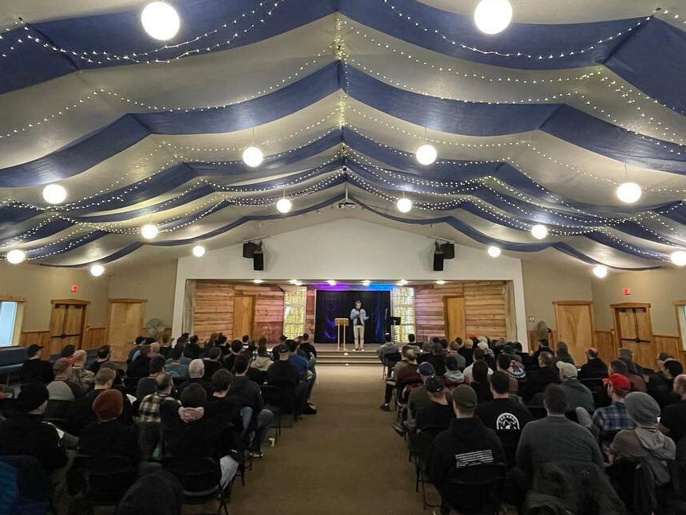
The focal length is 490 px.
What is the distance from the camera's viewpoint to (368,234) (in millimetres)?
14832

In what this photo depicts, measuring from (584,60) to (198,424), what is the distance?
13.5 feet

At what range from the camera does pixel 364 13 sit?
154 inches

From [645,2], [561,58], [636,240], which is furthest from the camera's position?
[636,240]

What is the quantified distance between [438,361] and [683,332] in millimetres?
6520

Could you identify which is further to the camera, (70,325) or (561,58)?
(70,325)

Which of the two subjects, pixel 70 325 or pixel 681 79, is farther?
pixel 70 325

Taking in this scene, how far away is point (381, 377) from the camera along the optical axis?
13301mm

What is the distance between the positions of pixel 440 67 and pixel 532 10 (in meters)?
1.28

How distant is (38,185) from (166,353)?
13.6ft

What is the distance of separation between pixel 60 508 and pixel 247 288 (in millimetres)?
12794

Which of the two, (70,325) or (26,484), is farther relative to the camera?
(70,325)

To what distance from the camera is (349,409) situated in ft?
29.5

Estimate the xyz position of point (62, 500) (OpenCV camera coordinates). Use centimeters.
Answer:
(-249, 212, 460)

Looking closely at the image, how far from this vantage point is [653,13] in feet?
10.8

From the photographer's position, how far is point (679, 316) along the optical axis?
11.0 metres

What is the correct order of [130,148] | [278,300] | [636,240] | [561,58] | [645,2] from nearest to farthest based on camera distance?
[645,2] → [561,58] → [130,148] → [636,240] → [278,300]

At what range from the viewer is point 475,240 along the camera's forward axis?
1323cm

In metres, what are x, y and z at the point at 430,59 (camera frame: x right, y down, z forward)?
(0.84, -1.93, 4.58)

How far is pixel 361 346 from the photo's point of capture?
1798 centimetres

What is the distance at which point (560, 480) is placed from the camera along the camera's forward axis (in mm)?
3438

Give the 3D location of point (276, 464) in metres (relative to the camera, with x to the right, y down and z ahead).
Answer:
(-0.75, 2.30, 5.88)

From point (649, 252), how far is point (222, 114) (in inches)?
330
